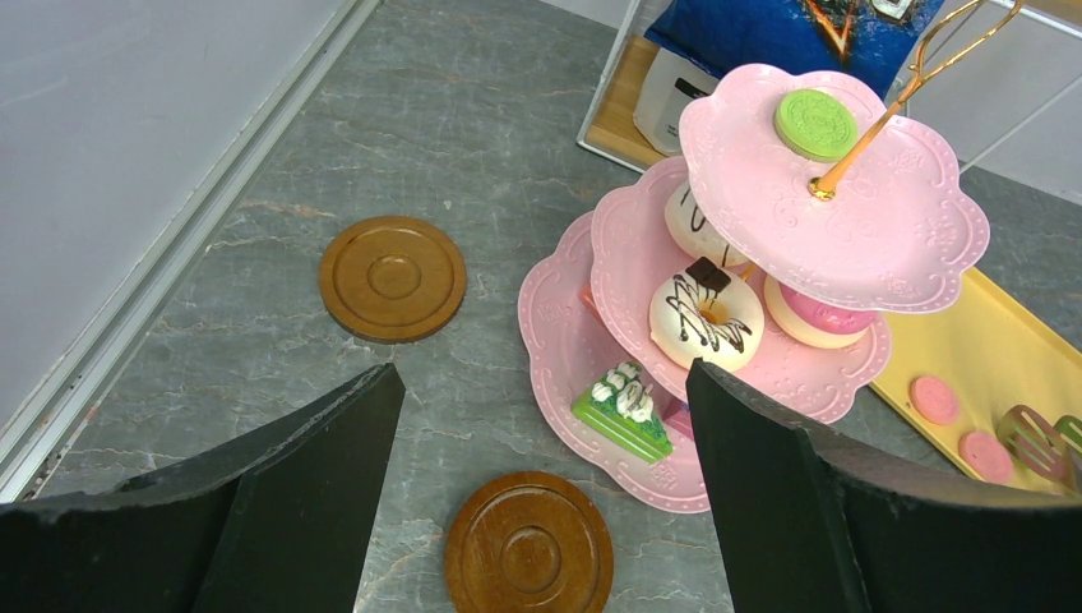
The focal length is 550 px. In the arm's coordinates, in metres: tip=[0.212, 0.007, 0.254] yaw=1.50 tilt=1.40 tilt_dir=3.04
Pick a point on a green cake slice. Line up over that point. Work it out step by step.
Green cake slice: pixel (614, 405)
Spot straight below the gripper: (464, 518)
Error right in the picture ≈ 0.094 m
Error up in the picture ≈ 0.073 m
Picture right, in the arm's axes = (cos(yaw), sin(yaw)) = (cos(1.50), sin(1.50)) = (0.071, 0.997)
Picture up, in the arm's axes = (-sin(yaw), cos(yaw)) = (-0.997, 0.071)
Move = error right * picture right + error up * picture up = 0.094 * (0.071, 0.997) + 0.073 * (-0.997, 0.071) = (-0.066, 0.099) m
New position = tip + move = (0.212, 0.007) + (-0.066, 0.099) = (0.146, 0.106) m
Length of the move = sqrt((-0.066)^2 + 0.099^2) = 0.119 m
Lined up already (within 0.02 m)? 0.119 >= 0.02, so no
